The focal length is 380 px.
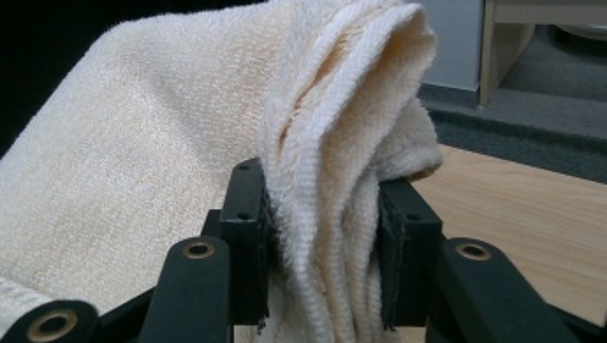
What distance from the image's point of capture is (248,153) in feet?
0.329

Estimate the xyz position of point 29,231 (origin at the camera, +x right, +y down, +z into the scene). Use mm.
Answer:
(-83, 18, 111)

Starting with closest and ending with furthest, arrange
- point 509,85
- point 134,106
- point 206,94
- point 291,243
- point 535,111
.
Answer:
1. point 291,243
2. point 206,94
3. point 134,106
4. point 535,111
5. point 509,85

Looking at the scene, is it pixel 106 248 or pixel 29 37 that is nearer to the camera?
pixel 106 248

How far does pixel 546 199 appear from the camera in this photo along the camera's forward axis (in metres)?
0.392

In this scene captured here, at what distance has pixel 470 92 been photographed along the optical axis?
1.442m

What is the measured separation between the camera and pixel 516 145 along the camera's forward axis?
134.0 cm

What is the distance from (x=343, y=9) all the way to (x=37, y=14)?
996mm

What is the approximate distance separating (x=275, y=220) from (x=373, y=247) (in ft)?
0.077

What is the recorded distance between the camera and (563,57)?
61.17 inches

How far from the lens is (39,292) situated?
10.2 centimetres

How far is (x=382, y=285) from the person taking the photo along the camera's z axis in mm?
85

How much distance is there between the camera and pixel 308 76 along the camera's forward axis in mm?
78

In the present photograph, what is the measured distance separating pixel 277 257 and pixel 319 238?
11mm

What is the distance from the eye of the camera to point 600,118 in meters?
1.265

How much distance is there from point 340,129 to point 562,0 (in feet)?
4.439

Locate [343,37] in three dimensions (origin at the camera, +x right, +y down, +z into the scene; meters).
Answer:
(0.008, -0.027, 0.076)

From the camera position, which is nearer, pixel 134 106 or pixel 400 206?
pixel 400 206

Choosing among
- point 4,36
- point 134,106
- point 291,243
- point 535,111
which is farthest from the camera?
point 535,111

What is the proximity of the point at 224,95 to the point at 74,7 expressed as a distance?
3.269 feet

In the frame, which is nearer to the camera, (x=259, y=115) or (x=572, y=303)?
(x=259, y=115)

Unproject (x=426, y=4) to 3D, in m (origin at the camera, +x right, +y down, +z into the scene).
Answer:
(0.413, -0.562, 1.300)
